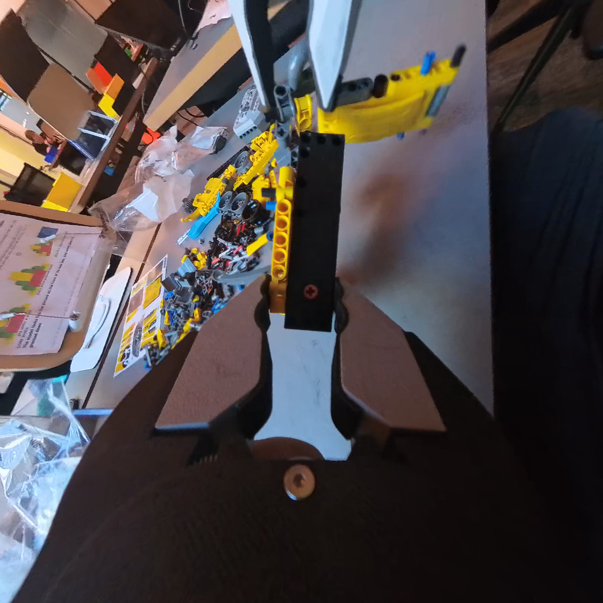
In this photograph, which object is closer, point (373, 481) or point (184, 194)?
point (373, 481)

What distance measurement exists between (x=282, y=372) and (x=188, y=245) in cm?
31.9

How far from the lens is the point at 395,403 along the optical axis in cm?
6.8

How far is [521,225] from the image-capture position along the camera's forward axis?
0.230 m

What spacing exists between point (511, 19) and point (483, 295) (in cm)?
150.5

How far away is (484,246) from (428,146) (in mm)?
109

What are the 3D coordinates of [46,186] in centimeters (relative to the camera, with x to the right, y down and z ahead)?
(-279.2, -125.0, 284.4)

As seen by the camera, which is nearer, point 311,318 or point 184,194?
point 311,318

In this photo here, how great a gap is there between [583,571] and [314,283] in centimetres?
21.6

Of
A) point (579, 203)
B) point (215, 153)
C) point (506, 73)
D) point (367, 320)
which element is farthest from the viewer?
point (506, 73)

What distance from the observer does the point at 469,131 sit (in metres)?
0.199

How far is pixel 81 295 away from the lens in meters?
0.434

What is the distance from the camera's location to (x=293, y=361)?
0.222m

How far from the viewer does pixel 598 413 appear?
16.2cm

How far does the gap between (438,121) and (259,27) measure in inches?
6.51

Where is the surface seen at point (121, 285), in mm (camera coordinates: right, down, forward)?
(-393, -34, 565)

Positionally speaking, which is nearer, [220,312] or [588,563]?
[220,312]

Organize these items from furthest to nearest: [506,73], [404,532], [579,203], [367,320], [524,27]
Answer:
[506,73]
[524,27]
[579,203]
[367,320]
[404,532]

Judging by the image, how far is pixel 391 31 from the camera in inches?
12.06

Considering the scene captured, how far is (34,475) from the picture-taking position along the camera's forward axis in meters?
0.298

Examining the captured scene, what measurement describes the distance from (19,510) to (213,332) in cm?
41.3

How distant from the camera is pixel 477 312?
6.06 inches

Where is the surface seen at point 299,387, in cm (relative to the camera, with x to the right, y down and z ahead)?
(-0.1, 7.0, 20.9)
